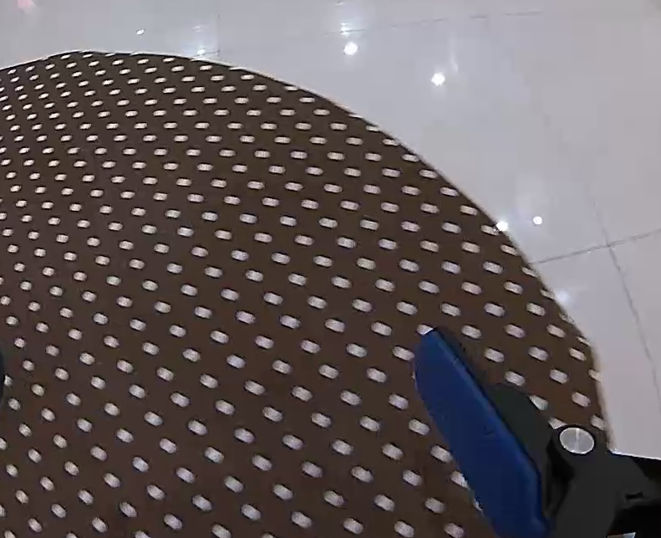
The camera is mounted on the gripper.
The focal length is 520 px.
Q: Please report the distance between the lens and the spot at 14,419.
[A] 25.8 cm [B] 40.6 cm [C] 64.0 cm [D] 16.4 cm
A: D
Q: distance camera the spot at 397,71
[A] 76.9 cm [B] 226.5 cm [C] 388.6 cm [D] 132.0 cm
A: D
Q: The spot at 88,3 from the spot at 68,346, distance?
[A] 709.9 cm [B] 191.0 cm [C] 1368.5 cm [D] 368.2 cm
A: B
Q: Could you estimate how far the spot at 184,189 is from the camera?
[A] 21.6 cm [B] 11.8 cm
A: A
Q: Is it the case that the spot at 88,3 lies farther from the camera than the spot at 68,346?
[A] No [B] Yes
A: B
